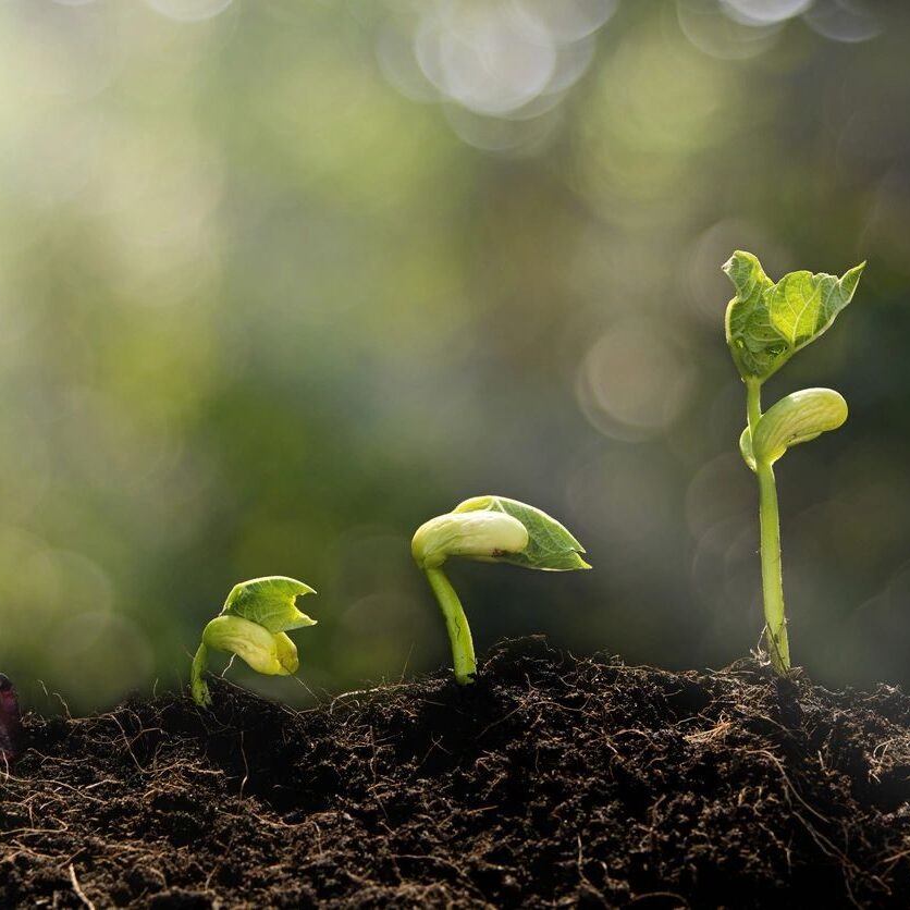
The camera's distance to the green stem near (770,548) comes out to 20.5 cm.
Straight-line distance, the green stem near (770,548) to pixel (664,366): 6.5 cm.
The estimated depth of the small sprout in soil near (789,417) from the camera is 20.0 cm.
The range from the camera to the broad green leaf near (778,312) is 19.9 cm.
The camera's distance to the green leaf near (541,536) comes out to 20.6 cm.
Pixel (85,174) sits 26.7 cm from the camera.
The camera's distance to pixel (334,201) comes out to 26.6 cm.
